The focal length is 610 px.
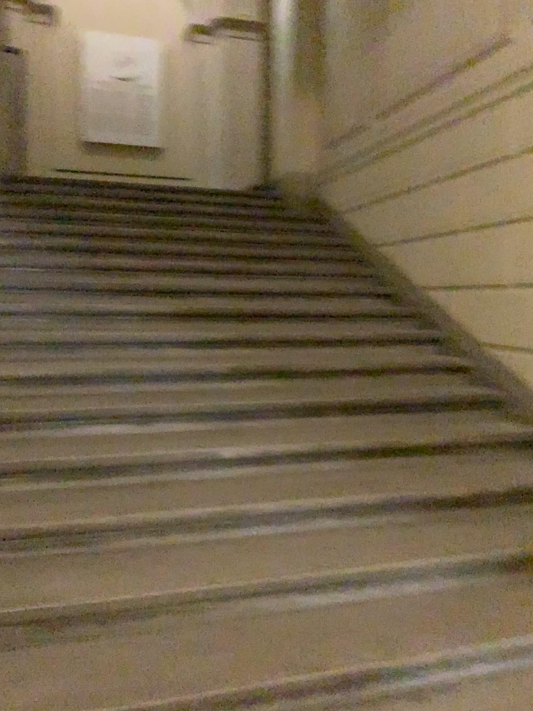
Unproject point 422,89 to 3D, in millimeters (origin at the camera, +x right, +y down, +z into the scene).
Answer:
(1092, -1868, 4238)

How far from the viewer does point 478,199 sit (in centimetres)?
362

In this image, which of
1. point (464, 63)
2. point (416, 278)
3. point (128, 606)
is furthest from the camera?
point (416, 278)

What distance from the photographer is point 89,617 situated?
75.4 inches

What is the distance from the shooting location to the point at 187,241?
4.62 meters

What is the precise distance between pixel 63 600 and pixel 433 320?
114 inches

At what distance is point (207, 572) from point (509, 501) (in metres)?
1.38

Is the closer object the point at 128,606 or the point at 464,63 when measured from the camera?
the point at 128,606

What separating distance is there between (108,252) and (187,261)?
57 cm

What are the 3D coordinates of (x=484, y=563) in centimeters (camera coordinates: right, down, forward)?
(82, 78, 227)

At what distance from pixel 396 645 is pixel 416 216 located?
3.12 m

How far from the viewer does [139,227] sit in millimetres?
4760

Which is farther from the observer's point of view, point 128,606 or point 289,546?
point 289,546

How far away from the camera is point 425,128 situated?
419 centimetres

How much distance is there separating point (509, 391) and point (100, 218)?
3342 mm

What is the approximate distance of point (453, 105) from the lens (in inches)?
153

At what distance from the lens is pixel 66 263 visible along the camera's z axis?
413 cm

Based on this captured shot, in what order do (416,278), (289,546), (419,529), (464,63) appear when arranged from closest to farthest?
(289,546) < (419,529) < (464,63) < (416,278)

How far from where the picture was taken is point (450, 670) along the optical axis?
189 cm

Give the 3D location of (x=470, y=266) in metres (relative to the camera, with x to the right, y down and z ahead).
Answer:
(1.25, -0.54, 3.72)

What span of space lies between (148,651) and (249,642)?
31 cm

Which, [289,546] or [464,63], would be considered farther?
[464,63]

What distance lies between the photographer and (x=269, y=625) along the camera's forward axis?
6.34 feet
